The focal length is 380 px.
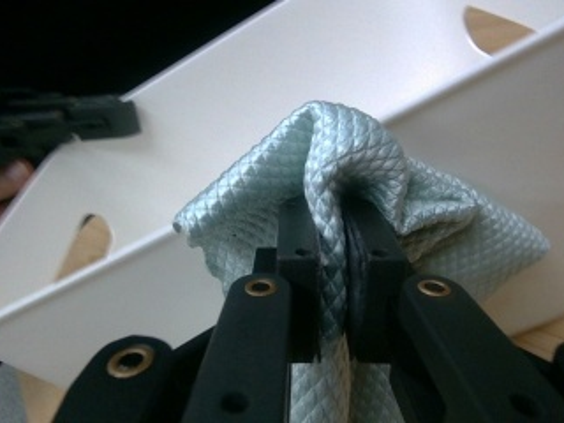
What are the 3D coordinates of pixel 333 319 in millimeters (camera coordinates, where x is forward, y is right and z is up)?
(84, 11, -24)

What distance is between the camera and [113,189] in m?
0.283

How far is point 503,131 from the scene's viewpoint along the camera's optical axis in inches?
3.77

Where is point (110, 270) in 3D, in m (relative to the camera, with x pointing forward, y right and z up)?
(0.112, -0.050, -0.017)

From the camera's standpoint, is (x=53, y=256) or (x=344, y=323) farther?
(x=53, y=256)

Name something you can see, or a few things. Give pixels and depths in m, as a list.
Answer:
- pale blue cloth (337, 166): 0.086 m

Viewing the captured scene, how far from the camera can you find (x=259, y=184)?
0.309ft

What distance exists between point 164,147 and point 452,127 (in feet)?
0.756

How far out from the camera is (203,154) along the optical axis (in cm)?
29.1

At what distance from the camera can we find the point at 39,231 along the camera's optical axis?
227 millimetres

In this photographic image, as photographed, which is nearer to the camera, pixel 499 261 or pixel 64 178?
pixel 499 261

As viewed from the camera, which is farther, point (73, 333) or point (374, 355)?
point (73, 333)

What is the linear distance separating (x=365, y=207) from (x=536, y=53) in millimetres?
54

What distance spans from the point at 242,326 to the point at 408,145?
0.062 metres

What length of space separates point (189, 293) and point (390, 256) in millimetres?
75

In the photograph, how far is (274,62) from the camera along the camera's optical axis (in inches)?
10.41

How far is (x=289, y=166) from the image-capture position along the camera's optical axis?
0.311ft

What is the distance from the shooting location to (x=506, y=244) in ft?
0.384
